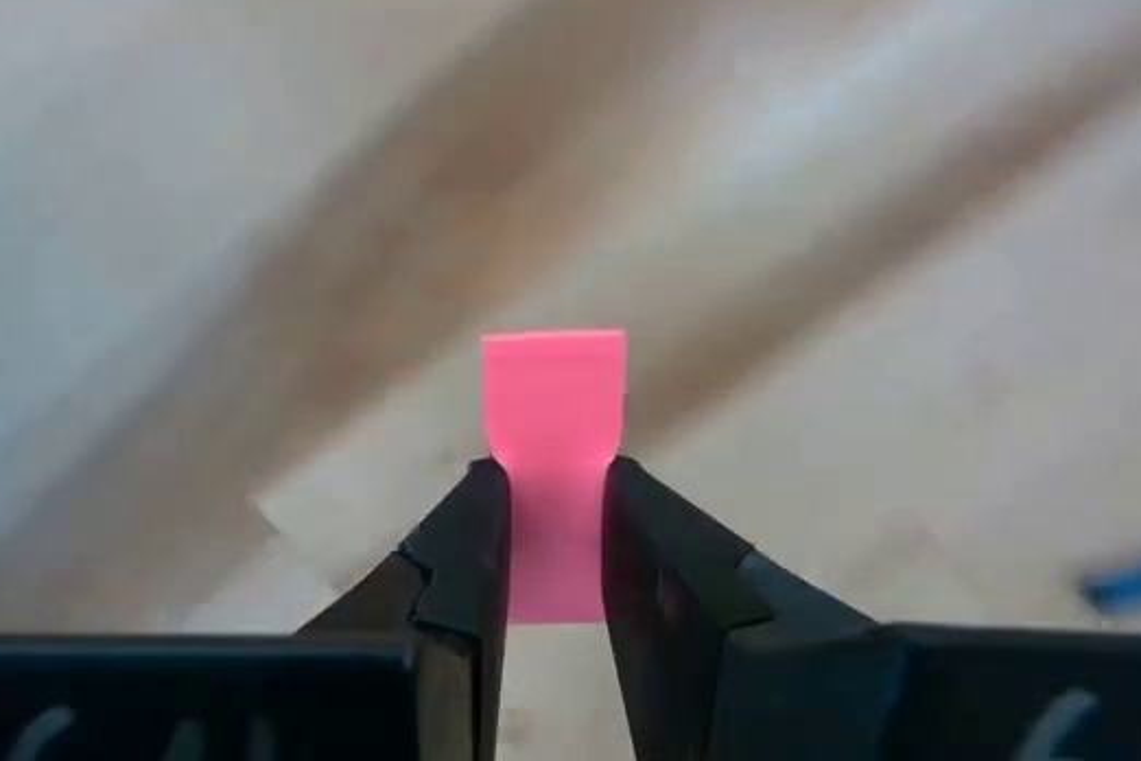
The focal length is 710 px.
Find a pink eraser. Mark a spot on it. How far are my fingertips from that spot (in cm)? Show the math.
Where the fingertips would meet: at (560, 498), depth ≈ 11.0 cm
Pink eraser: at (549, 370), depth ≈ 10.2 cm
Forward = object depth - fingertip depth = 10.2 - 11.0 = -0.8 cm
Right of the fingertips ≈ -0.2 cm
Down from the fingertips ≈ -2.0 cm
Total distance = sqrt(forward^2 + right^2 + down^2) = sqrt((-0.8)^2 + (-0.2)^2 + (-2.0)^2) = 2.2 cm
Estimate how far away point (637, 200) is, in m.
0.142
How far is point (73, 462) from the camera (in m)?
0.155
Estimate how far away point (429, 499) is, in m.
0.157
